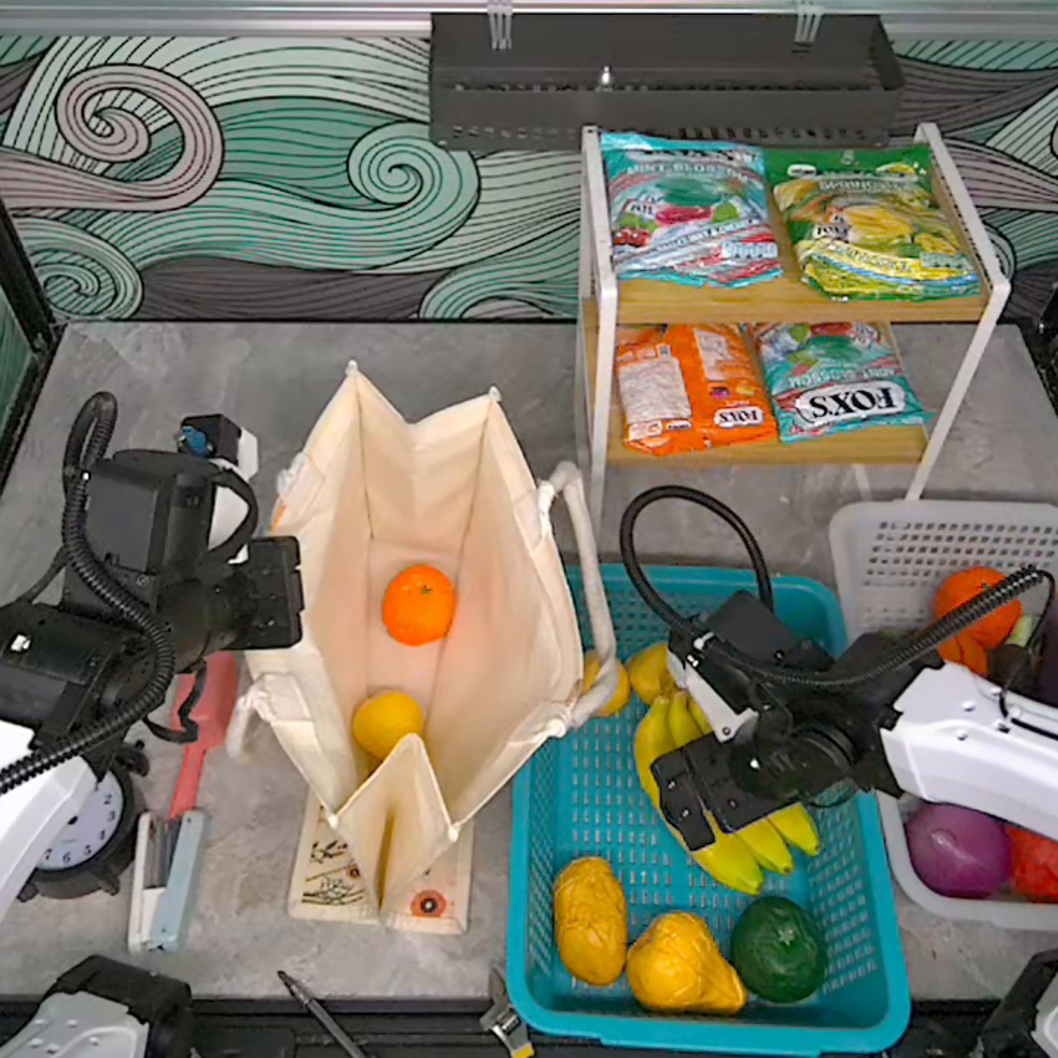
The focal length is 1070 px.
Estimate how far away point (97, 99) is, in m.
1.06
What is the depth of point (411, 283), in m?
1.23
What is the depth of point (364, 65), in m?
1.02
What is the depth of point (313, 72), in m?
1.03
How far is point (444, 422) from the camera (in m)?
0.77
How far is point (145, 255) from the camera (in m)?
1.20
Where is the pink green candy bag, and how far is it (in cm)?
(699, 212), 79.6 cm
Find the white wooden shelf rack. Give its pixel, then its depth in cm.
(738, 304), 78.9 cm
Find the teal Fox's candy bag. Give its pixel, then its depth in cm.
(806, 361), 94.7 cm
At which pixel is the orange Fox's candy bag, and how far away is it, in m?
(684, 386), 0.935 m
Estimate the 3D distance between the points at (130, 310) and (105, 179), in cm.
18.2
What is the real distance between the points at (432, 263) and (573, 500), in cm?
44.4
